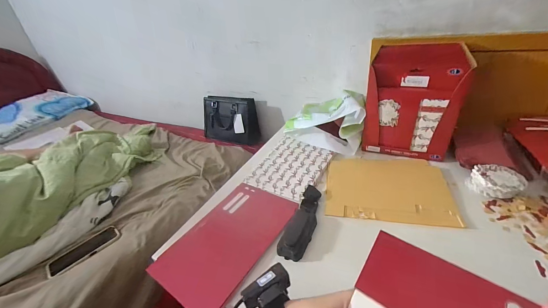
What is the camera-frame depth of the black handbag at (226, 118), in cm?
111.7
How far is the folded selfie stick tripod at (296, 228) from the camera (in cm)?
50.9
